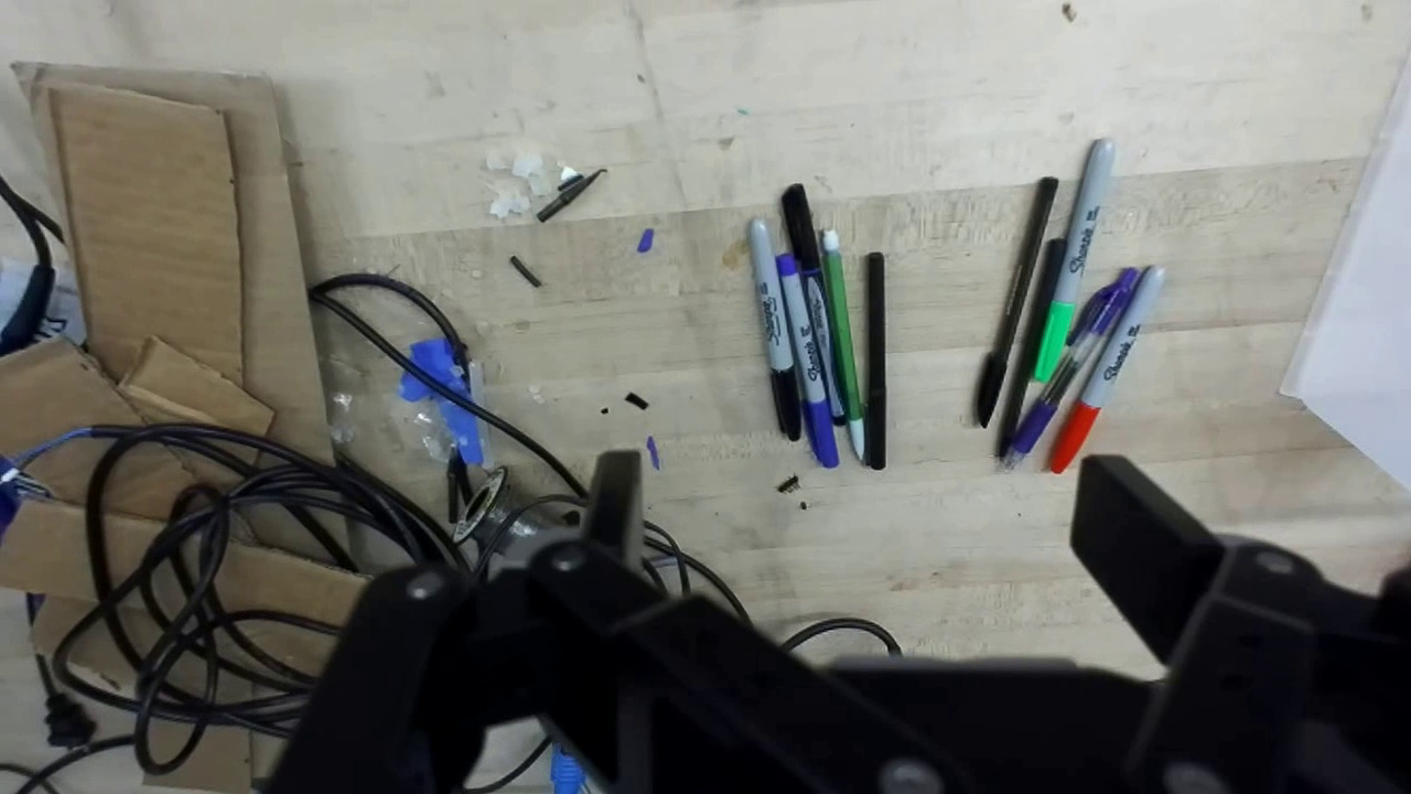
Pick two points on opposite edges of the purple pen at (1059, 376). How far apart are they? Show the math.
Real size ≈ 13.2 cm
Endpoints: (1004, 461), (1130, 268)
Apparent size = √((1130 - 1004)² + (461 - 268)²) = 230 px
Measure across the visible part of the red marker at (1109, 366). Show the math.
Real size ≈ 13.3 cm
Endpoints: (1054, 472), (1161, 268)
Apparent size = √((1161 - 1054)² + (472 - 268)²) = 230 px
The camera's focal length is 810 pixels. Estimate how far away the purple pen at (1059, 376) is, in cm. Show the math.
Distance = focal length × real size / apparent size = 810 × 13.2 / 230 = 46.5 cm
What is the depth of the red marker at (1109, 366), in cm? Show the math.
Distance = focal length × real size / apparent size = 810 × 13.3 / 230 = 46.8 cm
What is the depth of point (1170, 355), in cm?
47.1
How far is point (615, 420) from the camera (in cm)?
48.2
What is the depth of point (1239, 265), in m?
0.445
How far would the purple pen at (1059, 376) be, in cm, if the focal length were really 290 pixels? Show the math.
Distance = focal length × real size / apparent size = 290 × 13.2 / 230 = 16.6 cm
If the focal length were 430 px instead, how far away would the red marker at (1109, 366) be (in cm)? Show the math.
Distance = focal length × real size / apparent size = 430 × 13.3 / 230 = 24.9 cm
